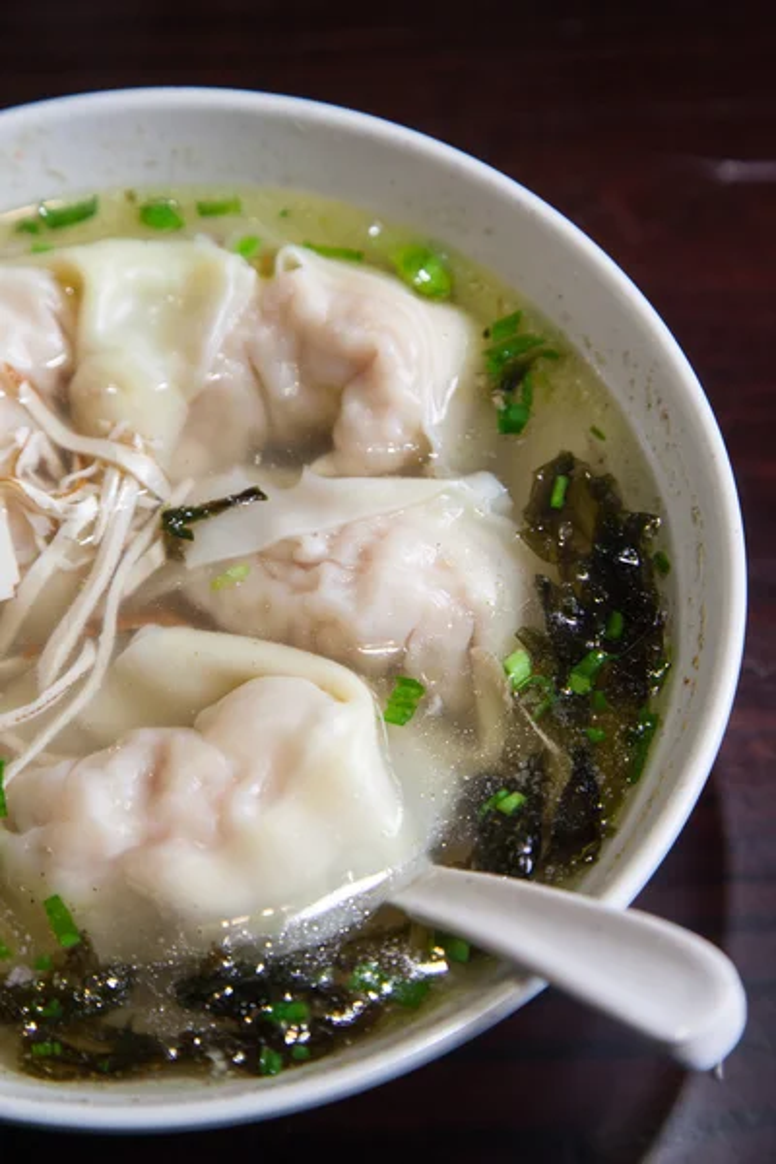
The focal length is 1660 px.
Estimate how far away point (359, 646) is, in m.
0.283
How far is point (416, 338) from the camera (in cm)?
30.3
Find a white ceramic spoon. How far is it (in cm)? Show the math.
Position in the image: (596, 955)
Endpoints: (418, 877), (743, 1021)
Apparent span = sqrt((743 - 418)**2 + (1021 - 877)**2) = 355 px
Physical span ~ 4.6 cm
Depth = focal length * physical span / apparent span = 1660 * 4.6 / 355 = 21.5 cm
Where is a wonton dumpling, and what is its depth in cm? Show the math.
Position in the image: (377, 575)
Endpoints: (187, 559), (532, 586)
Apparent span = sqrt((532 - 187)**2 + (586 - 559)**2) = 346 px
Physical span ~ 5.9 cm
Depth = focal length * physical span / apparent span = 1660 * 5.9 / 346 = 28.3 cm
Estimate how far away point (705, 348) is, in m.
0.345
